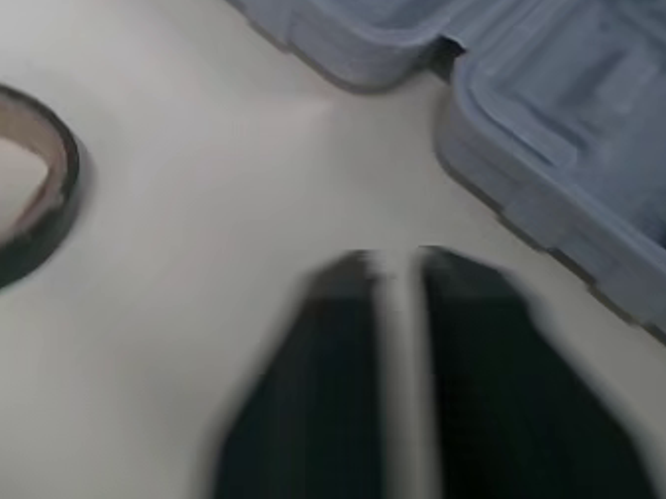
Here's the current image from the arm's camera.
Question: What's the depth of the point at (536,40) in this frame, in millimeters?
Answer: Approximately 191 mm

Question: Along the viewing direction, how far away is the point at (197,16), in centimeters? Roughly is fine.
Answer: Approximately 20 cm

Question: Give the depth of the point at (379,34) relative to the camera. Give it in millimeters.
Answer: Approximately 176 mm

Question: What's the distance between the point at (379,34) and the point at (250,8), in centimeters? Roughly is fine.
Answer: Approximately 4 cm

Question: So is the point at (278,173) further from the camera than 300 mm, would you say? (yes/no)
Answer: No

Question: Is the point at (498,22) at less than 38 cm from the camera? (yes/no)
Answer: Yes

